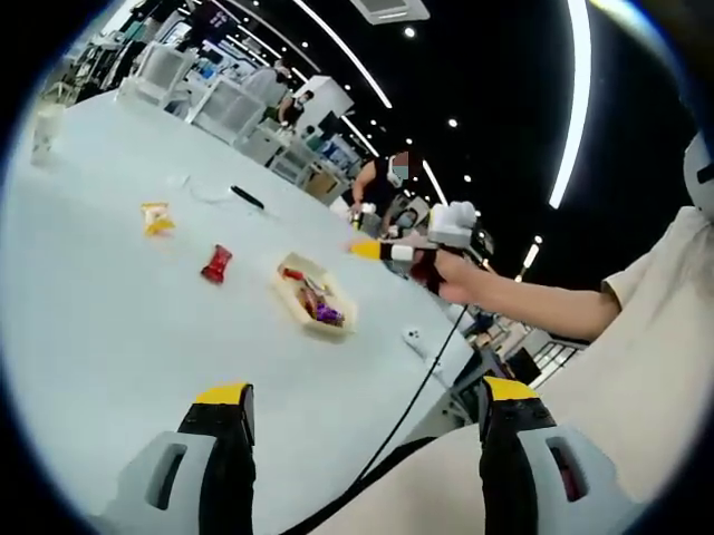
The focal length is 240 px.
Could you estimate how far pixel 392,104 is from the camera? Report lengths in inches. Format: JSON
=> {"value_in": 151.0}
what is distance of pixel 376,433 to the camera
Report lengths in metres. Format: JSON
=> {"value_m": 0.325}
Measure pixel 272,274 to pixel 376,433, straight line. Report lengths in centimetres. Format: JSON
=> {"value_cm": 35.4}
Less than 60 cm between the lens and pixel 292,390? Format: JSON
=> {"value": true}
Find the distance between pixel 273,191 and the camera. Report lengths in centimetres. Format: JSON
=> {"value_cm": 86.1}
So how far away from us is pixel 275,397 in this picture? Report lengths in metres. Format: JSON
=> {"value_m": 0.251}
